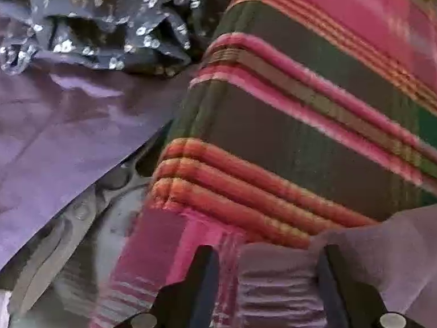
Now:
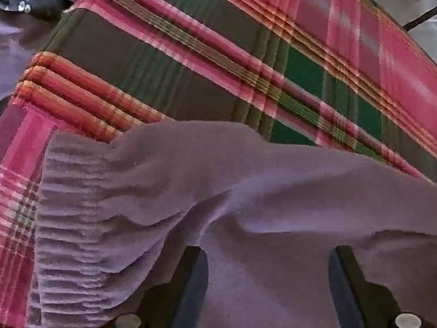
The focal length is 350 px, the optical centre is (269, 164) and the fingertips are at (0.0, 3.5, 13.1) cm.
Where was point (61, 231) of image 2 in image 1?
out of view
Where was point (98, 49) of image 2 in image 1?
[251, 131]
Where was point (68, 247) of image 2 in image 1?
out of view
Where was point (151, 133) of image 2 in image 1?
[346, 238]
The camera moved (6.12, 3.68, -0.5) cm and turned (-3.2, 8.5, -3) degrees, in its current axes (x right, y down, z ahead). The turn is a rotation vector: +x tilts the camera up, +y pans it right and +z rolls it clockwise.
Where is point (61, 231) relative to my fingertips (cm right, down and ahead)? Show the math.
Same point in image 1: out of view, so can't triangulate
Estimated depth ≈ 11.7 cm
Right of the camera ≈ -8.1 cm
Down from the camera ≈ 2.6 cm
From the fingertips = (right, down, depth) - fingertips = (-8.1, 2.6, 11.7) - (0.0, 3.5, 13.1) = (-8.1, -0.9, -1.4) cm
Is that point where the fingertips would close? no
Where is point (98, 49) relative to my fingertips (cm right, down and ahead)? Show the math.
Same point in image 1: (251, 131)
Lens distortion: too large to triangulate
Estimated depth ≈ 16.7 cm
Right of the camera ≈ -9.3 cm
Down from the camera ≈ -6.3 cm
From the fingertips = (right, down, depth) - fingertips = (-9.3, -6.3, 16.7) - (0.0, 3.5, 13.1) = (-9.3, -9.8, 3.6) cm
Is that point where the fingertips would close? no
